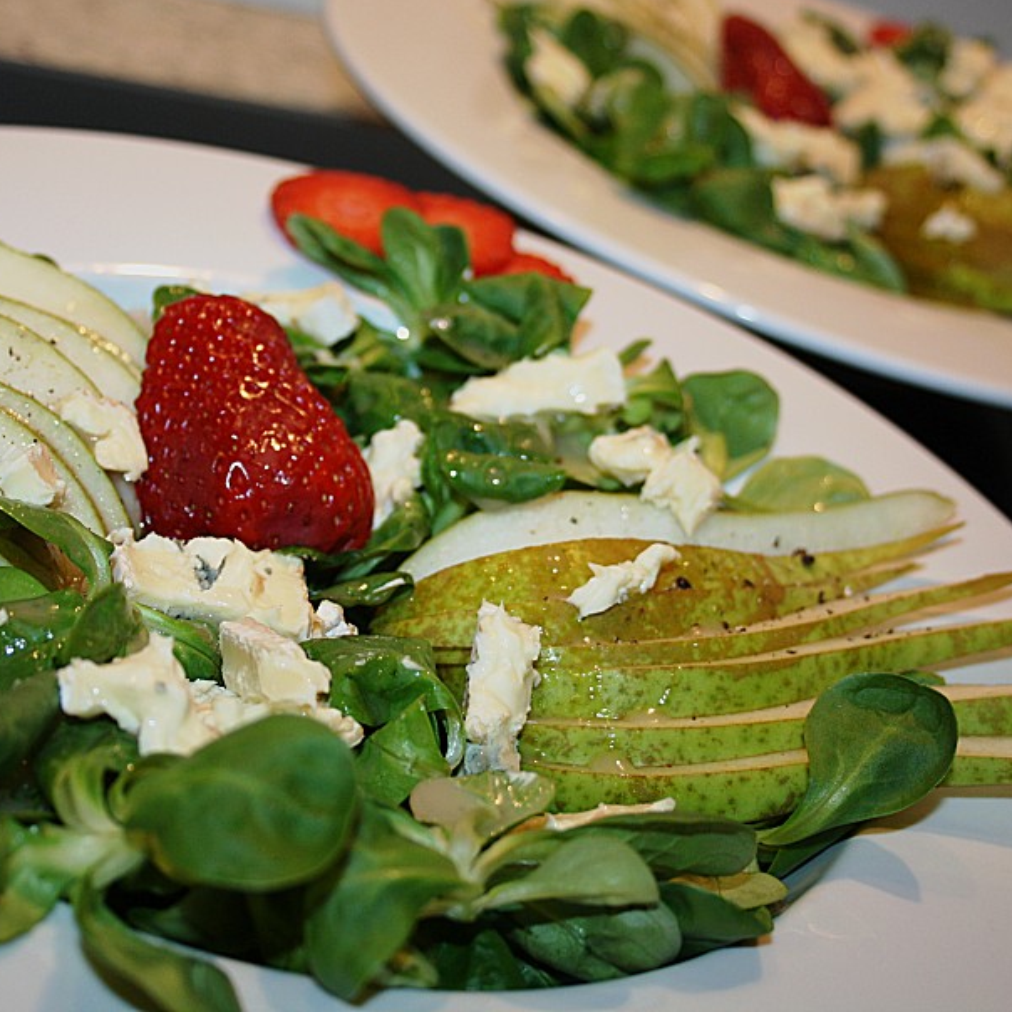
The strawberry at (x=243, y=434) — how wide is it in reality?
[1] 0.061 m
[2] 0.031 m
2
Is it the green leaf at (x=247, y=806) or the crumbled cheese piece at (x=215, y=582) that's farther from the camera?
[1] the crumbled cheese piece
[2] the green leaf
1
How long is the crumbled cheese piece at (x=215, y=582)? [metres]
0.028 m
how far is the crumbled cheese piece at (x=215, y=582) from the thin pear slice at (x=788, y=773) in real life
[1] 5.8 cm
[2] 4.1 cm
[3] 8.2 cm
3
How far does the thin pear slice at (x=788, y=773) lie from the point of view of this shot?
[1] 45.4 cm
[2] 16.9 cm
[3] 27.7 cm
3
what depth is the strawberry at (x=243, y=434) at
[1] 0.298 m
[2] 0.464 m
1
